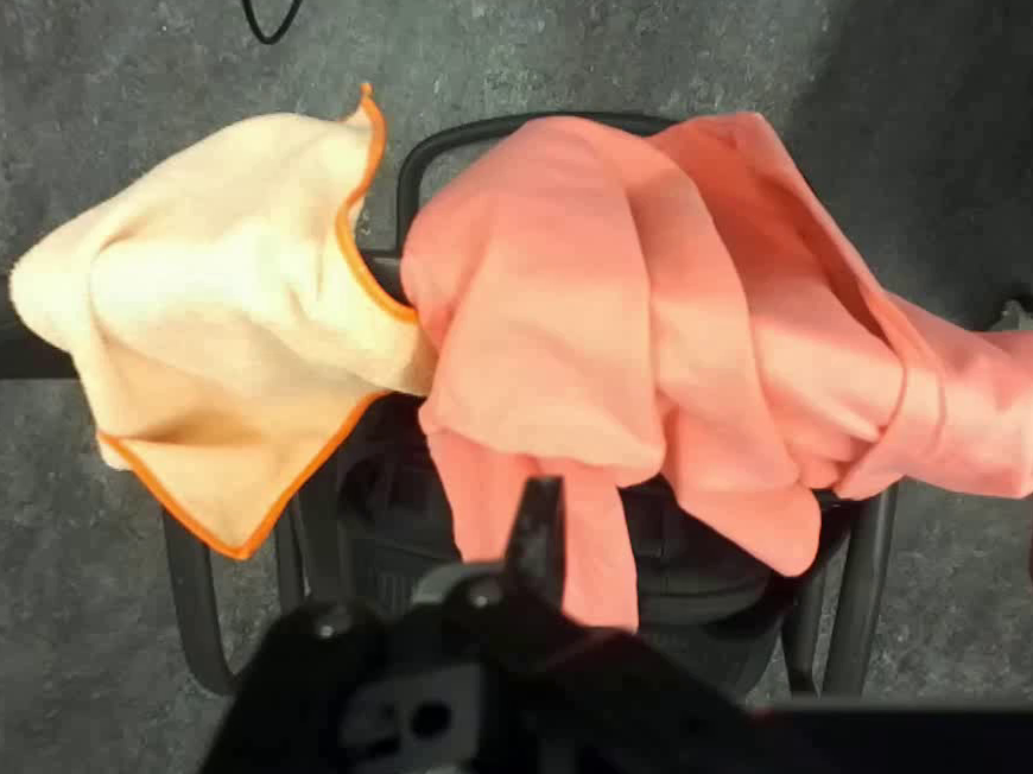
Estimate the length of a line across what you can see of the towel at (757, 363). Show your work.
Physical span ≈ 26.3 cm
Opposite edges: (680, 124), (816, 545)
Span in the image = √((816 - 680)² + (545 - 124)²) = 442 px
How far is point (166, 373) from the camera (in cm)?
36.4
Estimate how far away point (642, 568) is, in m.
0.486
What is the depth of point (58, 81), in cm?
126.9
